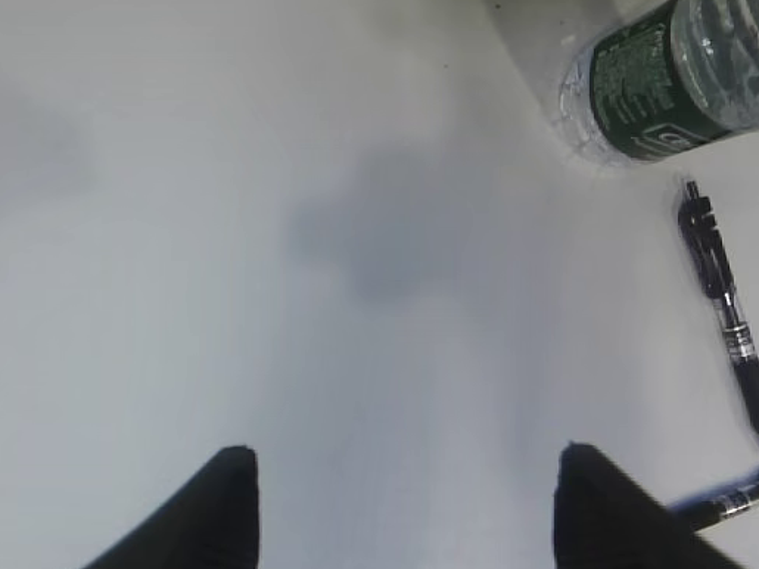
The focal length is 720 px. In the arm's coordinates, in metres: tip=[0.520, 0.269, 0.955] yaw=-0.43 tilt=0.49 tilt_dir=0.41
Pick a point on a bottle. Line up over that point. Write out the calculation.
Bottle: at (703, 53)
Where the gripper would land: (251, 384)
Gap right in the image ≈ 0.141 m
Gap up in the image ≈ 0.120 m
Image right, in the arm's axes = (cos(yaw), sin(yaw)) = (cos(-0.43), sin(-0.43)) = (0.909, -0.417)
Image up, in the arm's axes = (-sin(yaw), cos(yaw)) = (0.417, 0.909)
Move = gap right · image right + gap up · image up = 0.141 · (0.909, -0.417) + 0.120 · (0.417, 0.909) = (0.178, 0.050) m
Goal = tip + move = (0.520, 0.269) + (0.178, 0.050) = (0.698, 0.319) m
Length of the move = √(0.178² + 0.050²) = 0.185 m
Lined up already (within 0.02 m)? 0.185 ≥ 0.02, so no
